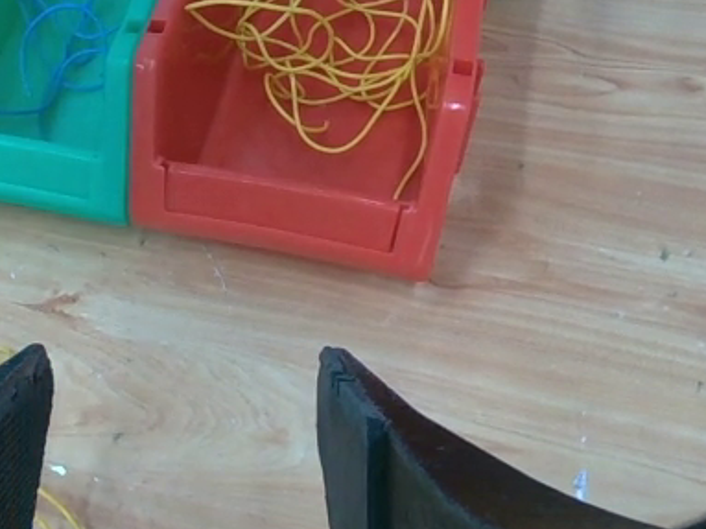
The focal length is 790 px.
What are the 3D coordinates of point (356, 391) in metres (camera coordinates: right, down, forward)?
(0.000, 0.019, 0.119)

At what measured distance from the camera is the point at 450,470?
0.298 feet

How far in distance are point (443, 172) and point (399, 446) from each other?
19.7cm

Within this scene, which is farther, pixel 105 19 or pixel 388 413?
pixel 105 19

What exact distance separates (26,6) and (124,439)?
0.24 m

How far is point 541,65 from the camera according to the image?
1.261ft

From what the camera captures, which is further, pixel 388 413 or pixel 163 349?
pixel 163 349

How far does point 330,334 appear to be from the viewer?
32.1cm

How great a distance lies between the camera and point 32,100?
0.37 m

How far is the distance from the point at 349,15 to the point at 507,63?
0.08 m

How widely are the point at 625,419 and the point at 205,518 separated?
15.8cm

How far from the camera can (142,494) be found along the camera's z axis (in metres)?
0.29

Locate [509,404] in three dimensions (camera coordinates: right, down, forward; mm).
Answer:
(57, 52, 310)

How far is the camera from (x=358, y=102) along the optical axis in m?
0.37

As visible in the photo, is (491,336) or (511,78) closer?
(491,336)

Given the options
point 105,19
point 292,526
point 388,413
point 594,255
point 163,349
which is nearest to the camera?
point 388,413

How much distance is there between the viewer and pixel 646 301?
331mm

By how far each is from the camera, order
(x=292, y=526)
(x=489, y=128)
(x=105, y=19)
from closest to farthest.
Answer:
(x=292, y=526) → (x=489, y=128) → (x=105, y=19)

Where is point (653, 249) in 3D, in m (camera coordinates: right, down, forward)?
(0.118, -0.006, 0.341)

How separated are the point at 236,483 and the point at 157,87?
0.15m

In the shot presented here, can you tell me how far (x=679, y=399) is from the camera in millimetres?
313

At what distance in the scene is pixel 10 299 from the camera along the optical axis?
1.065 ft

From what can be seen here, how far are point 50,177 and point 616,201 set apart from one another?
234 millimetres
